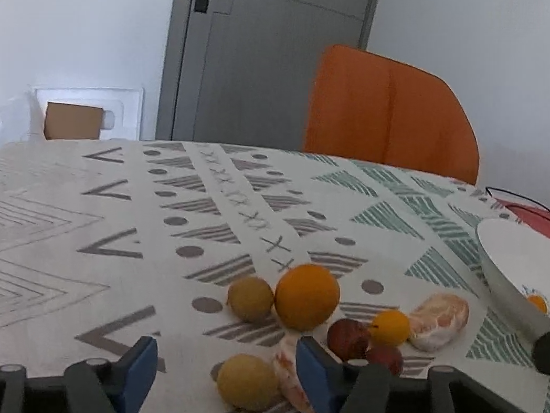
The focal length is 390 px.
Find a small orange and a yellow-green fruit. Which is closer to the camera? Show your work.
Small orange: at (390, 328), depth ~ 21.4 cm
Yellow-green fruit: at (247, 382), depth ~ 16.5 cm
Comparison: 16.5 < 21.4
Closer: yellow-green fruit
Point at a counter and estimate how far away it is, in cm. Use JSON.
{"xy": [22, 237], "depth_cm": 24.9}
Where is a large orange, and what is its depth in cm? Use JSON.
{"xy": [307, 296], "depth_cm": 21.0}
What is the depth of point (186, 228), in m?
0.288
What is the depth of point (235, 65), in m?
1.505
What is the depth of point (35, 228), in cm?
26.1
